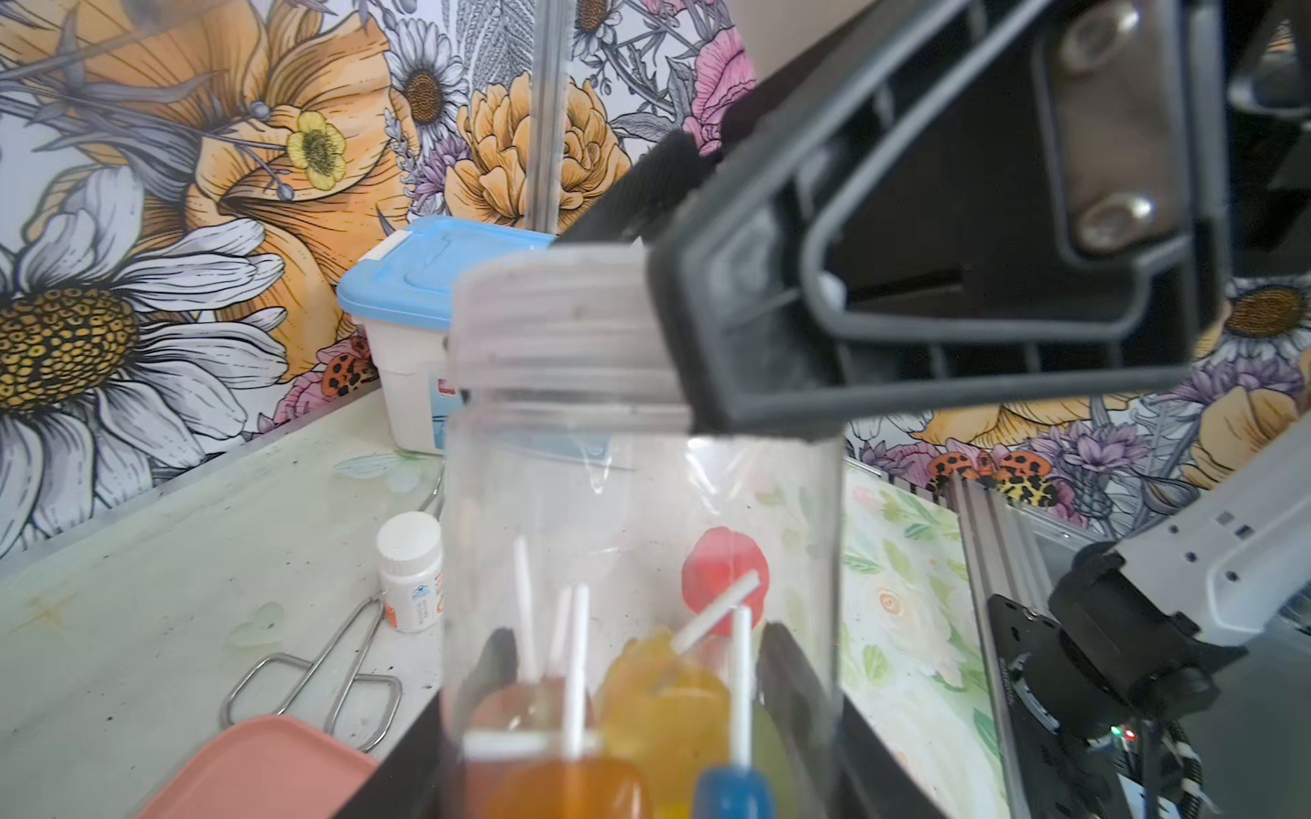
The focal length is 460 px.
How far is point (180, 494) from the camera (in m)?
0.420
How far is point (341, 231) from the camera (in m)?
0.519
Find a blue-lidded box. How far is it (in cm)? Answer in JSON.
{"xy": [393, 291], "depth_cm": 40.3}
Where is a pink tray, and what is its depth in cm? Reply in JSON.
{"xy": [275, 769], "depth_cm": 28.1}
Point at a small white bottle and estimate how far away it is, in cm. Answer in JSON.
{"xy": [412, 533], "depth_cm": 33.5}
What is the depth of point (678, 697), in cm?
5.6
